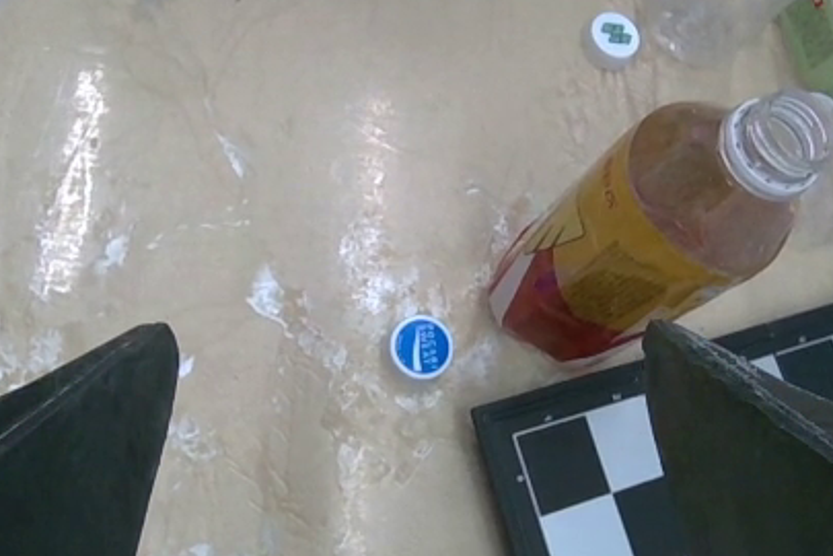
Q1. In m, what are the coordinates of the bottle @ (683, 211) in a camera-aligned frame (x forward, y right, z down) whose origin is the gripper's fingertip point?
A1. (0.105, 0.086, -0.029)

